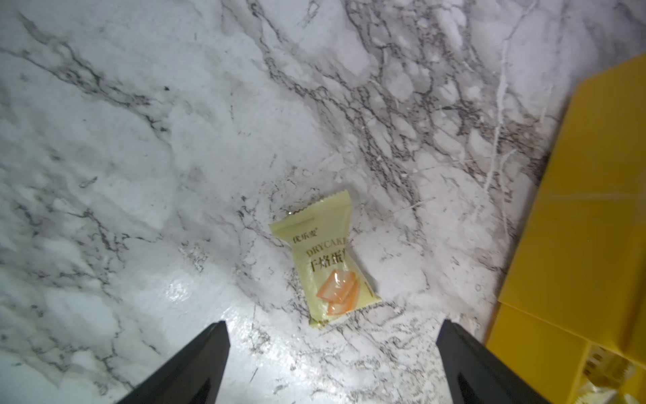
the pale yellow packet at pixel column 315, row 229 in-plane end effector correction = left: 1 cm / up: 1 cm
depth at the pale yellow packet at pixel column 315, row 229 = 15 cm
